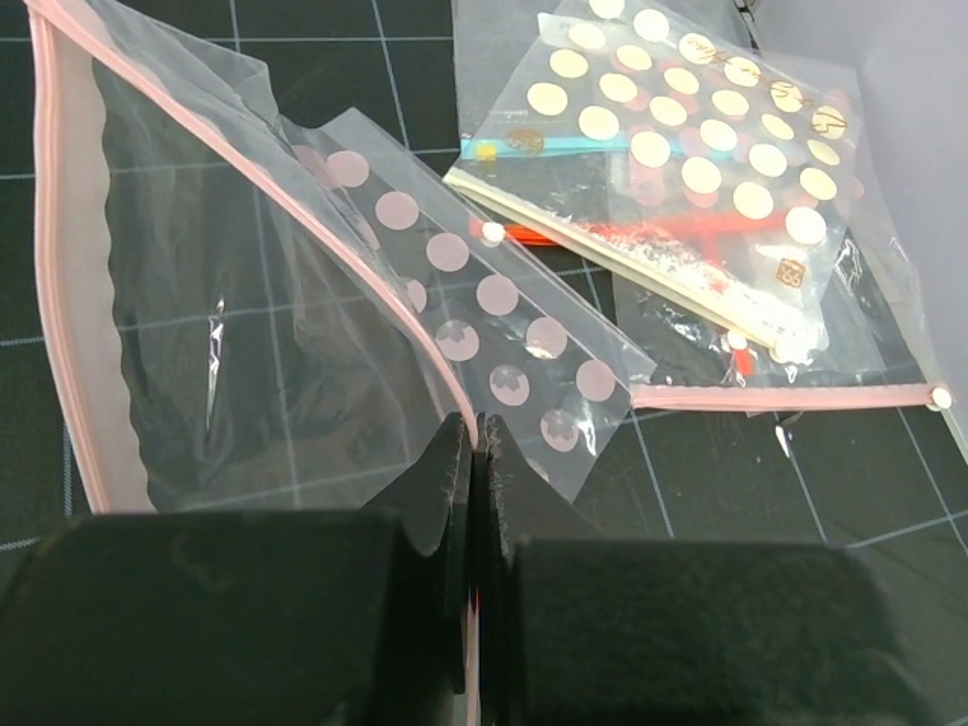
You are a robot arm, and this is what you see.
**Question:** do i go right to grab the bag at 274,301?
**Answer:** No.

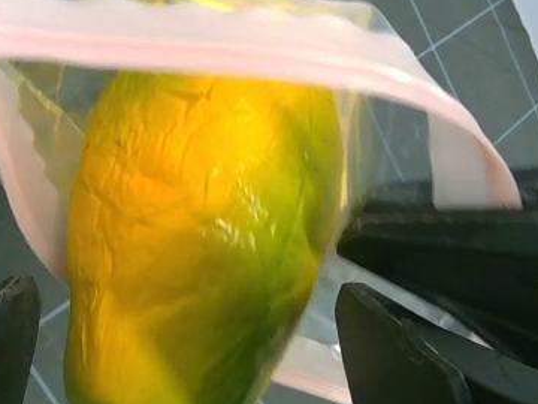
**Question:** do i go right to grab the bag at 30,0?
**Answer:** No.

